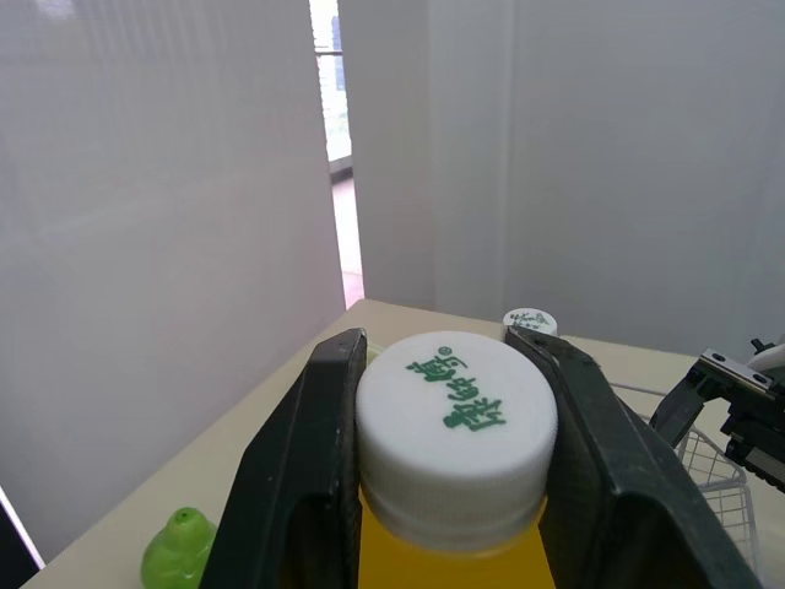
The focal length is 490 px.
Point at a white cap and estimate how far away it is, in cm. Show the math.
Location: (456, 410)
Opposite edges: (456, 333), (456, 550)
Span in pixels = 550 - 333 = 217 px
True span ~ 3.4 cm
Distance = focal length * true span / span in pixels = 490 * 3.4 / 217 = 7.7 cm
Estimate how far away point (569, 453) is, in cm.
6.6
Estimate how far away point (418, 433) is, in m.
0.068
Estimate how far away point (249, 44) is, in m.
0.703
